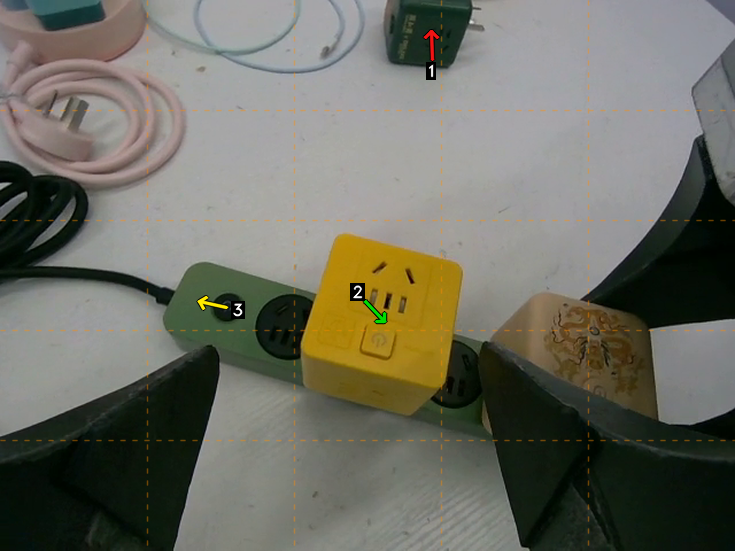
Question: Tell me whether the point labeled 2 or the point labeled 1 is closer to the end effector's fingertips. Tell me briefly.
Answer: Closest is the point labeled 2.

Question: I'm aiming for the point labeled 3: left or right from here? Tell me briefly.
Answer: Left, that's it.

